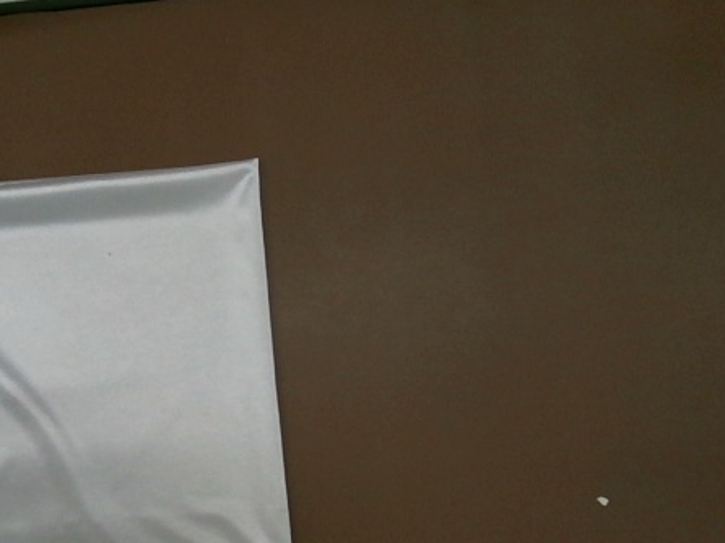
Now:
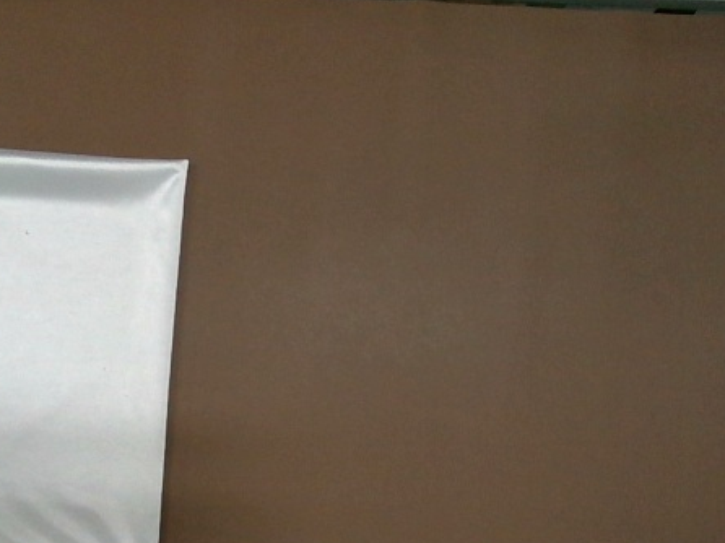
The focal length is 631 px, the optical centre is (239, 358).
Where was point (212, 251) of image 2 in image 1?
[294, 242]
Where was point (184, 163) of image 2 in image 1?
[254, 161]
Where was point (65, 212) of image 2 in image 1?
[145, 227]
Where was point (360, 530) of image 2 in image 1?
[483, 489]
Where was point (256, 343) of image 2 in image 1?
[352, 325]
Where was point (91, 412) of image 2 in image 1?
[203, 418]
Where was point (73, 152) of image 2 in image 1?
[143, 168]
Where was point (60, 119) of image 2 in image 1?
[125, 138]
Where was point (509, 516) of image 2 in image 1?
[623, 450]
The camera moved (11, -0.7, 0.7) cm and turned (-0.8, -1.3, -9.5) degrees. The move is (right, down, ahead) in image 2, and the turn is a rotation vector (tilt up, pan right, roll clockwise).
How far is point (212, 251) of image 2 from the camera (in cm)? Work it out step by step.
Same point in image 1: (294, 242)
Lens distortion: small
Without the rotation = (294, 242) rotated by (0.8, 1.3, 9.5) degrees = (328, 245)
Parallax in x = 328 − 212 = 116 px
Pixels from centre = 328 − 239 = 89 px
Depth = (focal length × move right − pixels from centre × move ahead) ÷ parallax = (631 × 11 − 89 × 0.7) ÷ 116 = (6941 − 62.3) ÷ 116 = 6878.7 ÷ 116 = 59.3 cm
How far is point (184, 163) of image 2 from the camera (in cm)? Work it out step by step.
Same point in image 1: (254, 161)
Lens distortion: small
Without the rotation = (254, 161) rotated by (0.8, 1.3, 9.5) degrees = (302, 157)
Parallax in x = 302 − 184 = 118 px
Pixels from centre = 302 − 239 = 63 px
Depth = (focal length × move right − pixels from centre × move ahead) ÷ parallax = (631 × 11 − 63 × 0.7) ÷ 118 = (6941 − 44.1) ÷ 118 = 6896.9 ÷ 118 = 58.4 cm
